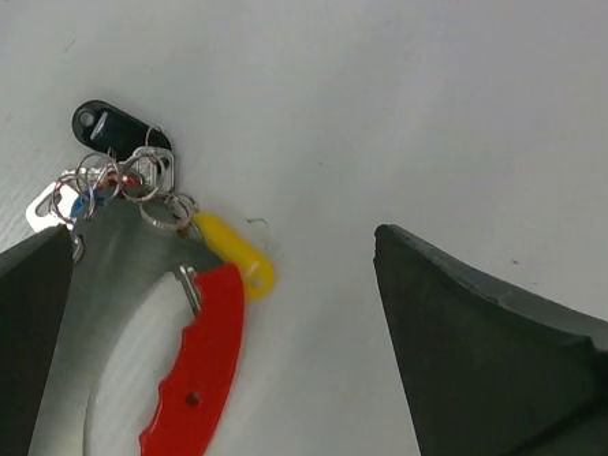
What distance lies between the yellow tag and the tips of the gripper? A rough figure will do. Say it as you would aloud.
Nine centimetres.
